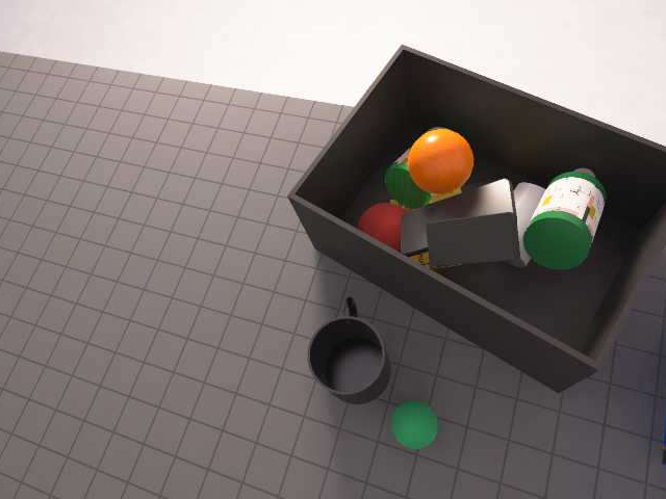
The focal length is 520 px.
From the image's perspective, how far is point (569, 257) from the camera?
56.0cm

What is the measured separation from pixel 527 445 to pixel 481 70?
1.343 metres

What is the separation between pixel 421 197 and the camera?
2.292 feet

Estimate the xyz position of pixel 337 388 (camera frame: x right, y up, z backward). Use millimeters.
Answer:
(6, -186, -690)

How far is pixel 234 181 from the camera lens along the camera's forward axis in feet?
2.788

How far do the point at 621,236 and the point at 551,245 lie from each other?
0.210 m

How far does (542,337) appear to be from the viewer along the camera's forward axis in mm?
512

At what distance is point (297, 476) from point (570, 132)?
0.546 metres

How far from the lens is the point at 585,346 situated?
23.70 inches

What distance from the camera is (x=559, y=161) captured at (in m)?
0.684

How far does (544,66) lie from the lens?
64.35 inches

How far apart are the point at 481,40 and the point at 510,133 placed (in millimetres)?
1181

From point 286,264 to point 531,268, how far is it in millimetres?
347

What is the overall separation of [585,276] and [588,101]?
1082 millimetres

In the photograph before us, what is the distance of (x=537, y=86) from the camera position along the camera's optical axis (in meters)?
1.610

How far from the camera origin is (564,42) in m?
1.656

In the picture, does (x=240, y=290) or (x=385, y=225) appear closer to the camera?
(x=385, y=225)

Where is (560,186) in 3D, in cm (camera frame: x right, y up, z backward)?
(26.2, 7.2, -59.7)

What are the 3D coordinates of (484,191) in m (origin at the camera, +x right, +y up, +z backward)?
(0.180, 0.069, -0.616)
